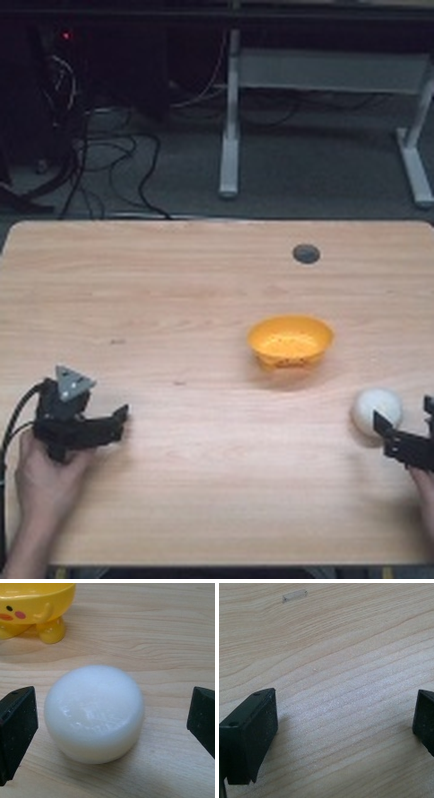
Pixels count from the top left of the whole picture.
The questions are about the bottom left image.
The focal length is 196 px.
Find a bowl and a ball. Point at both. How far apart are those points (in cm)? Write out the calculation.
Bowl: at (19, 605), depth ≈ 17.6 cm
Ball: at (94, 713), depth ≈ 11.7 cm
Difference in the image plane ≈ 11.4 cm
Depth difference = 17.6 - 11.7 = 5.9 cm
Distance = sqrt(difference in the image plane^2 + depth difference^2) = sqrt(11.4^2 + 5.9^2) = 12.8 cm
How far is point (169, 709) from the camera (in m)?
0.155
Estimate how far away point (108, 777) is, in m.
0.129
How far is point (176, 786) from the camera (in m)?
0.122
